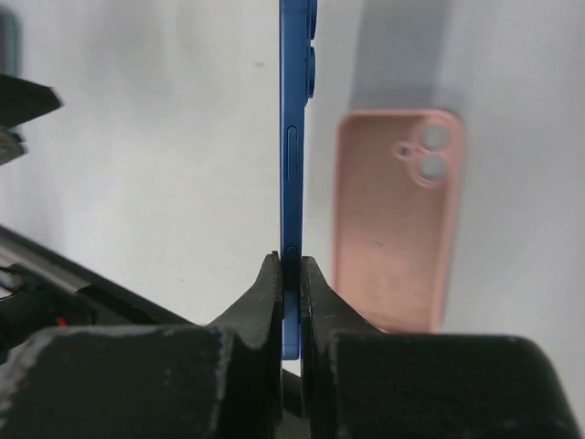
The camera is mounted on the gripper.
Q1. depth of the surface at 536,137
Measure in centimeters. Just the number.
A1. 18.7

Q2. Tell which is farther away: the surface at 400,390 or the surface at 425,248.
A2. surface at 425,248

Q3. between the surface at 518,130 and the surface at 494,324 which is further from camera
A3. surface at 494,324

Q4. Could you figure out which of the surface at 533,167 and the surface at 325,127 is farther away?
A4. surface at 325,127

Q5. What distance is there between the surface at 518,130 and the surface at 494,324? Measure in centimeters. Just the number.
A5. 11.6

